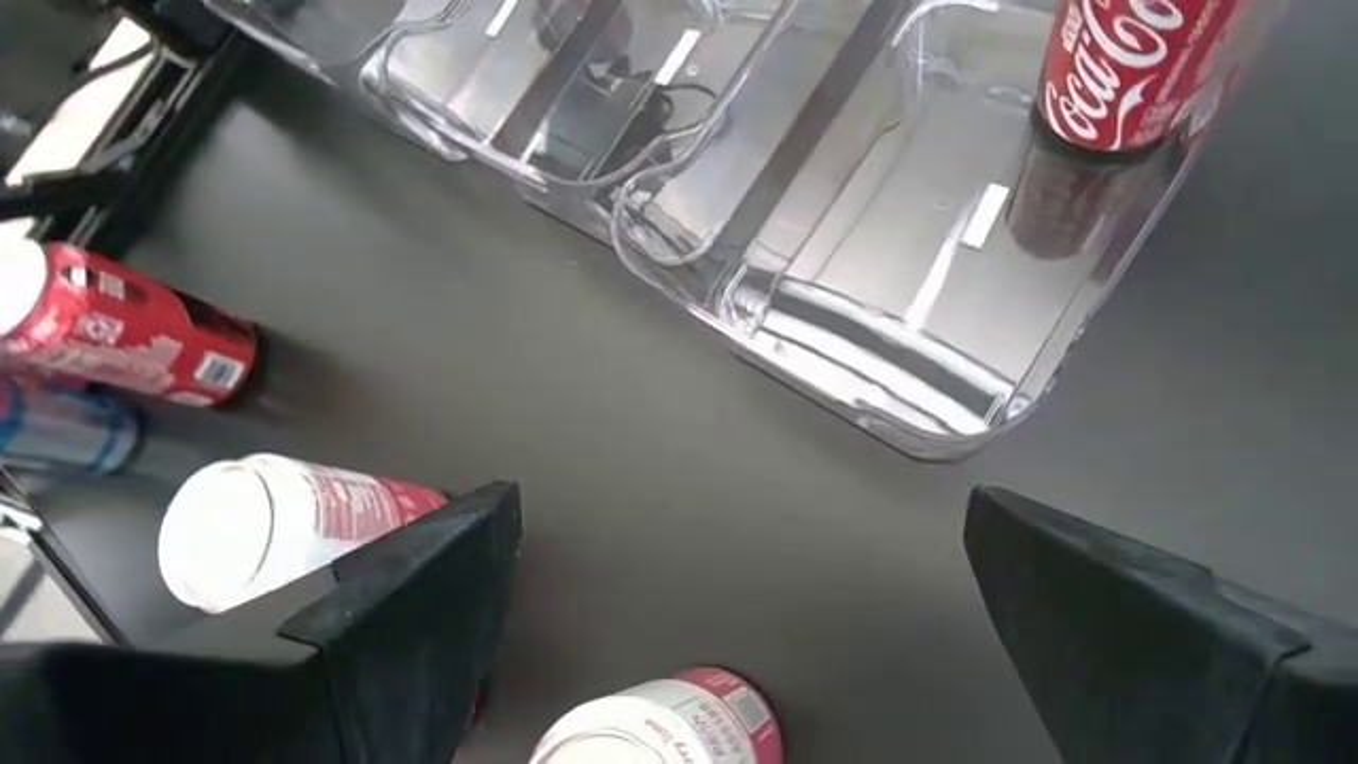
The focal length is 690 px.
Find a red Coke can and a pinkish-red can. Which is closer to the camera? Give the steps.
Red Coke can: at (100, 325), depth ≈ 36.4 cm
Pinkish-red can: at (1134, 49), depth ≈ 25.2 cm
Compare the depths: 25.2 < 36.4
Closer: pinkish-red can
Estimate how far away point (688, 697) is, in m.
0.245
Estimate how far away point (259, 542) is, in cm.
26.9
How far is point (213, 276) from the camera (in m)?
0.497
